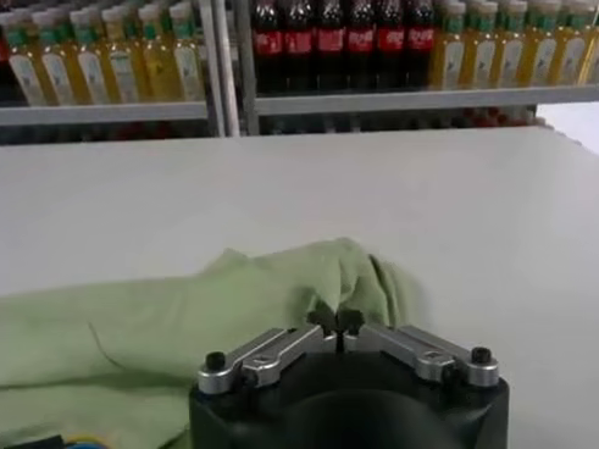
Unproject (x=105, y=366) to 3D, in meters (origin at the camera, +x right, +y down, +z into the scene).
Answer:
(-0.105, 0.077, 0.225)

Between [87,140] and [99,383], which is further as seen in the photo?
[87,140]

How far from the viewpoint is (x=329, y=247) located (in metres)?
0.29

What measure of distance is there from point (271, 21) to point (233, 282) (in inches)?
31.44

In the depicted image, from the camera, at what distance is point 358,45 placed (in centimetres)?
92.1

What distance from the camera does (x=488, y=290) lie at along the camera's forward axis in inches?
10.38

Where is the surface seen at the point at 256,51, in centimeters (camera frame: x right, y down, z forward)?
(-9.5, -39.1, 92.8)

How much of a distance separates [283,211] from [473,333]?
191mm

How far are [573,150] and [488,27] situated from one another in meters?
0.59

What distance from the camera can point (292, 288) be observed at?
0.27 meters

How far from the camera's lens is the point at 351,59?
0.94 metres

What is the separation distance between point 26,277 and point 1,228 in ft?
0.29

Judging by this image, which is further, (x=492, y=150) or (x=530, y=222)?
(x=492, y=150)

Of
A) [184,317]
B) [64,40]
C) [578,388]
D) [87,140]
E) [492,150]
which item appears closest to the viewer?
[578,388]

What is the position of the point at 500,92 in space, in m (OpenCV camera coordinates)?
(0.487, -0.320, 0.947)

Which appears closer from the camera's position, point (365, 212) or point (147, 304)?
point (147, 304)

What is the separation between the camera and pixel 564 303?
0.819ft

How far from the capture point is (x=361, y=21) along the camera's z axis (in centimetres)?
90.2

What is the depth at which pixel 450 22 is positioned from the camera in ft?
2.97

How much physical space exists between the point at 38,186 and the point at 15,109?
2.302 ft

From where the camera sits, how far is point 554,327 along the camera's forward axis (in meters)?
0.23

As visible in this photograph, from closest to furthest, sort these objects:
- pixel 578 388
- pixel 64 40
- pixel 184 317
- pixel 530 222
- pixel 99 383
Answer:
1. pixel 578 388
2. pixel 99 383
3. pixel 184 317
4. pixel 530 222
5. pixel 64 40

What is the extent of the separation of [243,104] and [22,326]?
76.1cm
